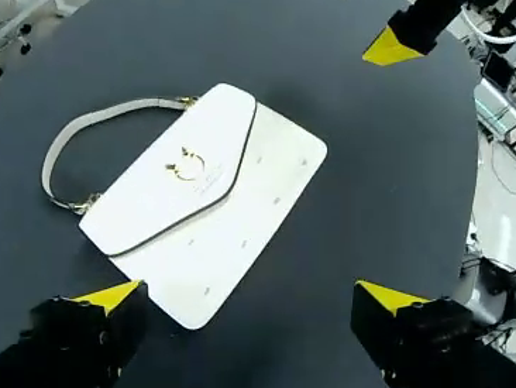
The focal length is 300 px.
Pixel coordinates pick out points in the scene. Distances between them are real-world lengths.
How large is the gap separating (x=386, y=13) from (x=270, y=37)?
327 millimetres

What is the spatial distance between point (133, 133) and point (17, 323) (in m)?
0.244

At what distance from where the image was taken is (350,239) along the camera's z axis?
1.027 ft

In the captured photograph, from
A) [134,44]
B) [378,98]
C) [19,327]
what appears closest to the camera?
[19,327]

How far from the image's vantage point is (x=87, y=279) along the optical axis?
0.242 m

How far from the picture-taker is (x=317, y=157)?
26.8 cm

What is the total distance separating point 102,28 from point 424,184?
513 mm

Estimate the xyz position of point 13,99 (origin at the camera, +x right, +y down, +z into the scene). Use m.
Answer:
(-0.322, -0.122, 0.280)

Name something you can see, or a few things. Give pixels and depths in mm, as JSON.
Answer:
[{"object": "bag", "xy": [201, 195], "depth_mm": 230}]

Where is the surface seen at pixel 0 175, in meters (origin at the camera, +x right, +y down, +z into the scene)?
(-0.295, -0.018, 0.248)

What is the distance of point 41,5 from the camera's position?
3.678 feet

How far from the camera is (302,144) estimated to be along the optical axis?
270 mm

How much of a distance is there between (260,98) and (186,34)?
149 mm

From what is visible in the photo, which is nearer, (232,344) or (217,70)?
(232,344)

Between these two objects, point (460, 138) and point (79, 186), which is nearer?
point (79, 186)

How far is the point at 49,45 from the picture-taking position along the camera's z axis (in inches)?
12.59

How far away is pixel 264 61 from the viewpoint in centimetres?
37.6

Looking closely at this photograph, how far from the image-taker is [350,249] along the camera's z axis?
1.015ft
